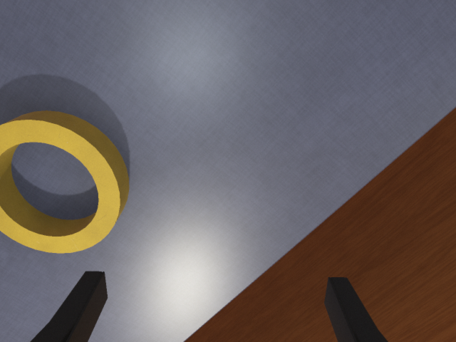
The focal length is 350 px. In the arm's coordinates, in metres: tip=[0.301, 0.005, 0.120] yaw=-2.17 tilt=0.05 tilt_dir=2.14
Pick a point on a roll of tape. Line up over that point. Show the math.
Roll of tape: pixel (23, 215)
Where the gripper would land: (225, 158)
Gap right in the picture ≈ -0.156 m
Gap up in the picture ≈ -0.047 m
Picture right, in the arm's axes = (cos(yaw), sin(yaw)) = (cos(-2.17), sin(-2.17)) = (-0.564, -0.826)
Picture up, in the arm's axes = (-sin(yaw), cos(yaw)) = (0.826, -0.564)
Move = gap right × picture right + gap up × picture up = -0.156 × (-0.564, -0.826) + (-0.047) × (0.826, -0.564) = (0.049, 0.155) m
Target = tip + move = (0.301, 0.005) + (0.049, 0.155) = (0.350, 0.160) m
Distance to move = √(0.049² + 0.155²) = 0.163 m
Already lined up (within 0.02 m)? 0.163 ≥ 0.02, so no
